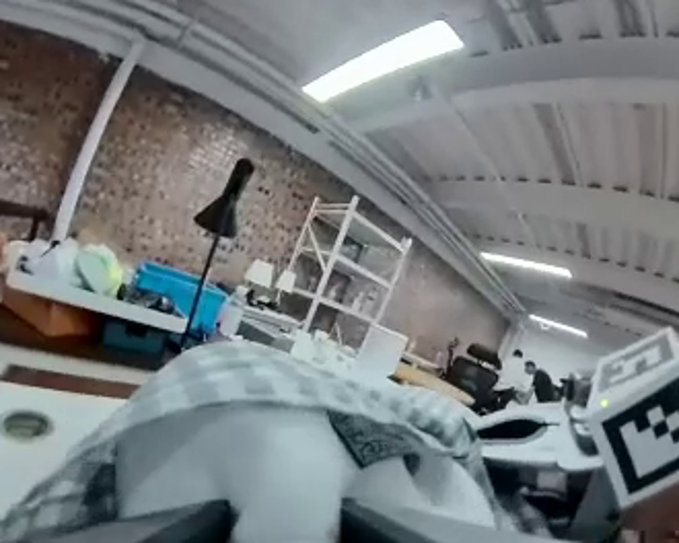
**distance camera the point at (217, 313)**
The camera is 100.5 cm from the point at (217, 313).

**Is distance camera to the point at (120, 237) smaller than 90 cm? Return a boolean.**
False

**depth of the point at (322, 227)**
349.5 cm.

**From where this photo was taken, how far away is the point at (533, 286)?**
It's about 519.6 cm away.

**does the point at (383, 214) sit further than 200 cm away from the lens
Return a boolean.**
True

